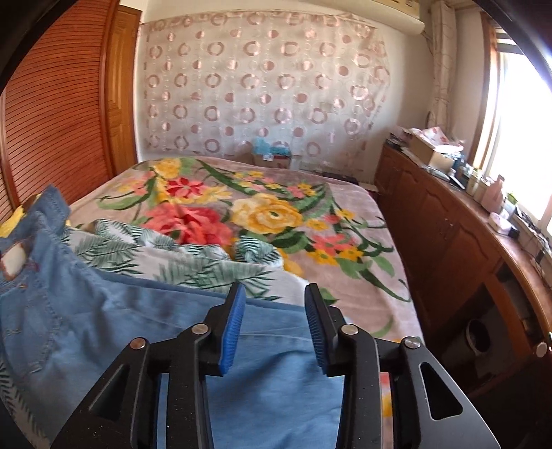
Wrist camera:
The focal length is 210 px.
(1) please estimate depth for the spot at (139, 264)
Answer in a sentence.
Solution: In this image, the depth of the spot at (139, 264) is roughly 241 mm.
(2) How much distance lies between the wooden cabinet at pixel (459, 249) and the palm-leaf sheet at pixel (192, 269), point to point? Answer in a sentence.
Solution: A string stretched from the wooden cabinet at pixel (459, 249) to the palm-leaf sheet at pixel (192, 269) would measure 1110 mm.
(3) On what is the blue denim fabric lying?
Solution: The blue denim fabric is lying on the bed, on top of the leaf-patterned bedding.
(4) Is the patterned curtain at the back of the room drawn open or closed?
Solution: The patterned curtain is drawn closed.
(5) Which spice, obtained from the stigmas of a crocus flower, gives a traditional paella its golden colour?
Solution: Saffron
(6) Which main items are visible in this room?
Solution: The room contains a bed with a floral cover, blue denim fabric, a patterned curtain, wooden furniture and a window.
